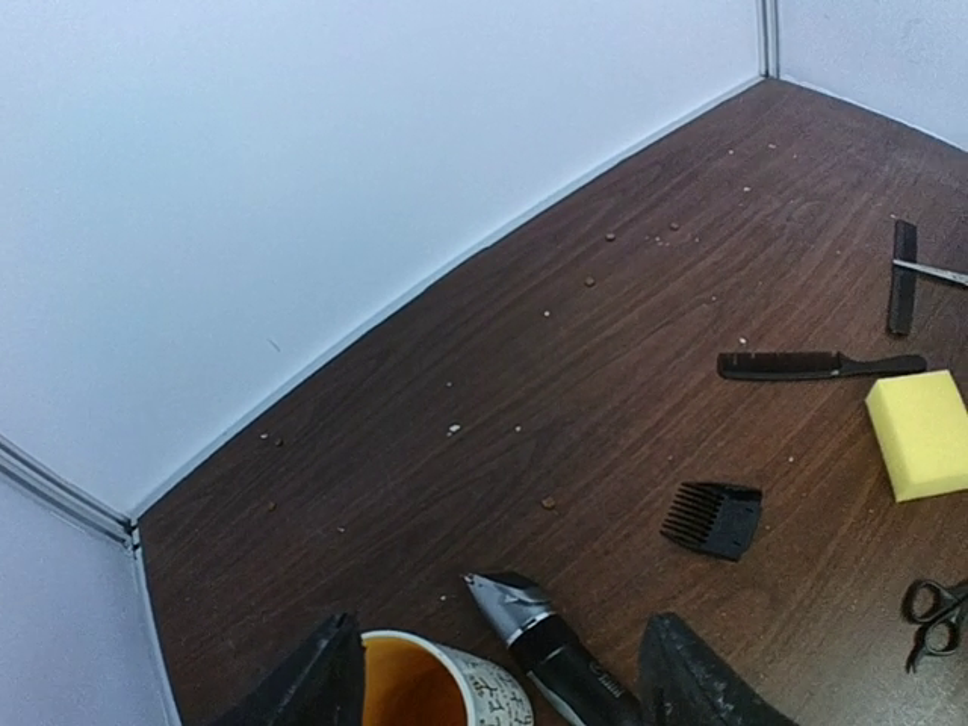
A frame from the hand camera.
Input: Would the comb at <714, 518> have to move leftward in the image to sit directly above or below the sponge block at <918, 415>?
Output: no
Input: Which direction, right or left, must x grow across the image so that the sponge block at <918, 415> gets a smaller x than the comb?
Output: left
